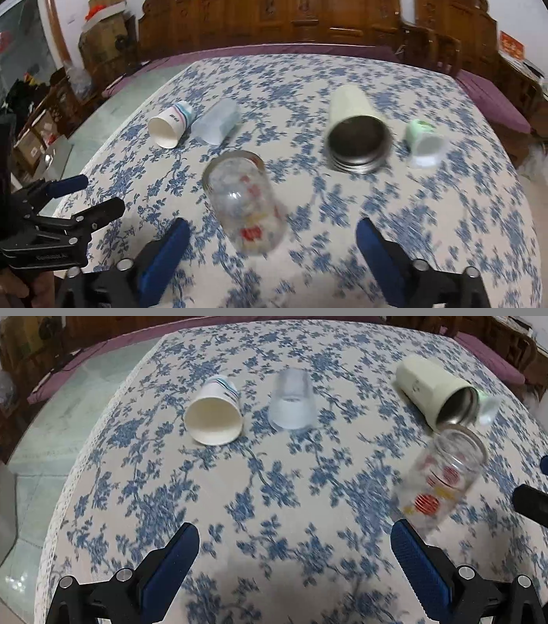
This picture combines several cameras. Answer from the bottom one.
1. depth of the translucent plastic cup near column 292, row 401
I'd estimate 29.1 centimeters.
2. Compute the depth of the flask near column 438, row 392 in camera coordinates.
It's about 27.2 centimeters away.
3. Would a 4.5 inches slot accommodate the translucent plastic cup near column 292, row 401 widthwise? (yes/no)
Yes
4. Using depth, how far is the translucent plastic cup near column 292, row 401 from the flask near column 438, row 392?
My estimate is 19.7 centimeters.
